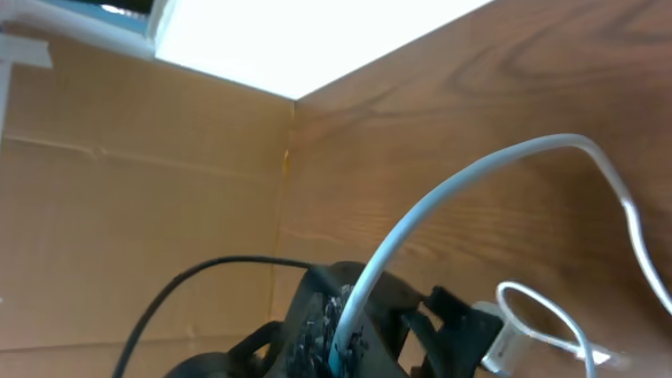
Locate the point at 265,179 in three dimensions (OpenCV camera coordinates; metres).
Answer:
(-0.176, -0.024, 0.923)

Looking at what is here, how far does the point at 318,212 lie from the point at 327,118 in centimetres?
21.5

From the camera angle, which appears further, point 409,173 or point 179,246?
point 179,246

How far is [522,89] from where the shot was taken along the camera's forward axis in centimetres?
45.8

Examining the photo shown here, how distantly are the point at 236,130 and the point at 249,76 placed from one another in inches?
5.09

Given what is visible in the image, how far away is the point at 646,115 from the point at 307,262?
0.625 metres

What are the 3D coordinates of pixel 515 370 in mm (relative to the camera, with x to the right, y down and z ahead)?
(197, 200, 412)

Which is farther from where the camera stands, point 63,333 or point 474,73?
point 63,333

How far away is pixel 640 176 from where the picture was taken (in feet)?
1.139

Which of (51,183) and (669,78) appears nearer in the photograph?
(669,78)

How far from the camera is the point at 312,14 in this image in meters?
0.583

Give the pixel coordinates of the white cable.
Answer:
(466, 175)

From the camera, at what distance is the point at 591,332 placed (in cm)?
35.9

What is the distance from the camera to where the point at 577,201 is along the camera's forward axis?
1.272ft

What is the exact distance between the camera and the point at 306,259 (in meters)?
0.830

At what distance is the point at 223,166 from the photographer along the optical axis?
0.863 metres

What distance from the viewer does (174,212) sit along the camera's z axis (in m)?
0.799

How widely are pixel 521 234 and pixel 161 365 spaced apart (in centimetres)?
74.9
